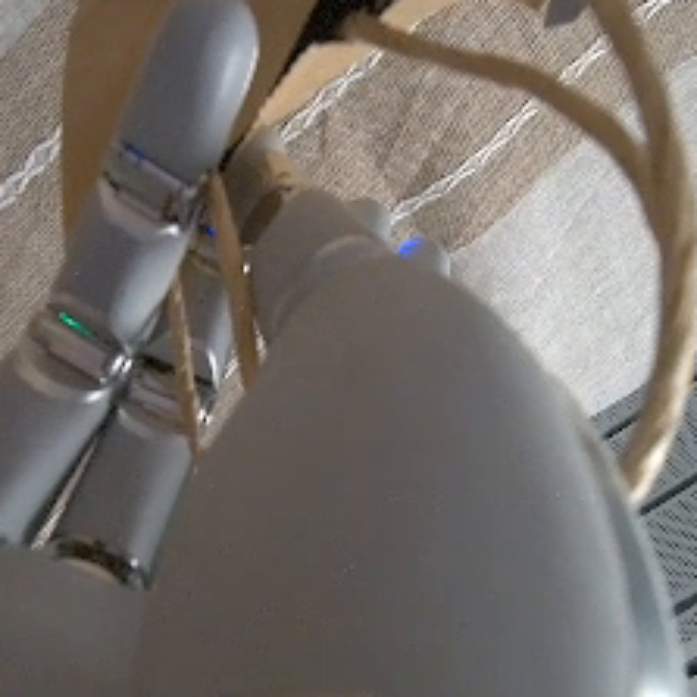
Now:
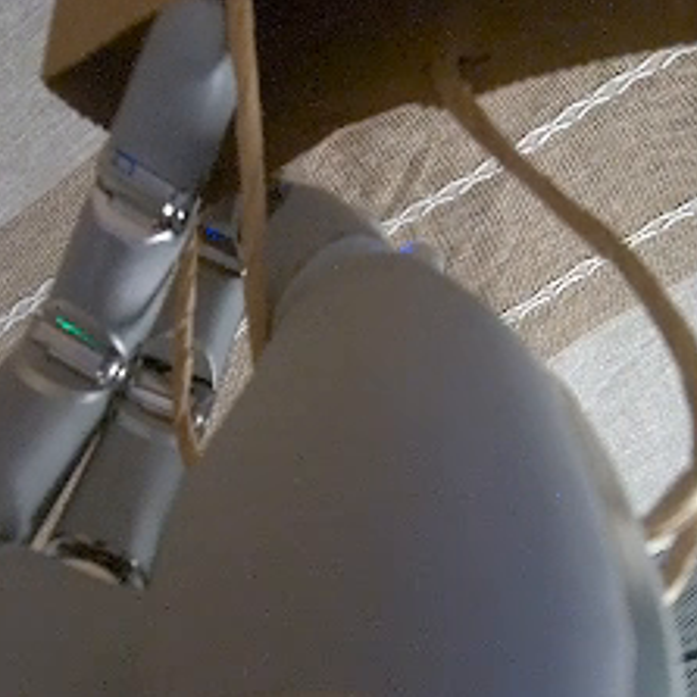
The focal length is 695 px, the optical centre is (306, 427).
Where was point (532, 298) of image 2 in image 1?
[491, 142]
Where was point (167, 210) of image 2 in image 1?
moved
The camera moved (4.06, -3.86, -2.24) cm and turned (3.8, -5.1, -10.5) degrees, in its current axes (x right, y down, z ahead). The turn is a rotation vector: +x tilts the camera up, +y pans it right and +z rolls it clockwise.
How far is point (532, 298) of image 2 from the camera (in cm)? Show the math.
Same point in image 1: (491, 142)
Lens distortion: small, but non-square pixels can throw off triangulation
Estimated depth: about 55.2 cm
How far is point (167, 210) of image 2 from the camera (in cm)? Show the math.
Same point in image 1: it moved, so can't triangulate
Estimated depth: about 10.9 cm
